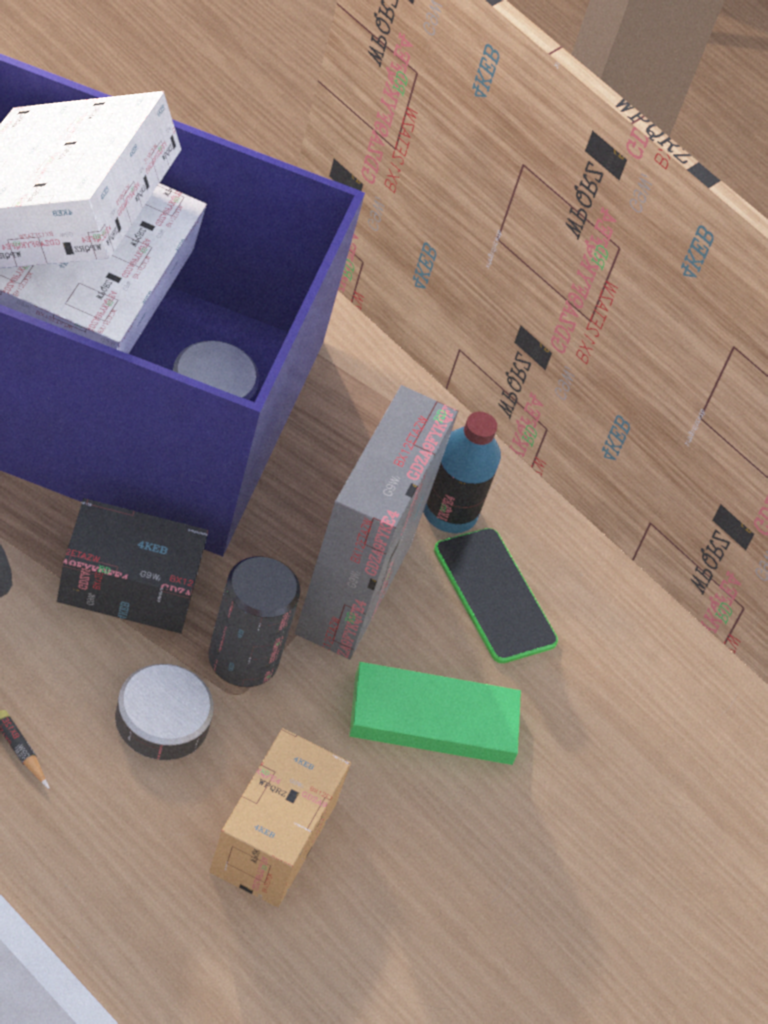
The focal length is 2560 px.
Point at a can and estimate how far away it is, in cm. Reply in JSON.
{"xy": [164, 712], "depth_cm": 226.2}
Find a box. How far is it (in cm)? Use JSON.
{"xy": [131, 565], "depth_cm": 231.3}
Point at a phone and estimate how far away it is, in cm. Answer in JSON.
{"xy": [495, 595], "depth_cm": 244.7}
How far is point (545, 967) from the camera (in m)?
2.226
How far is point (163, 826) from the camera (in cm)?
223.4
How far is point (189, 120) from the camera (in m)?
3.996
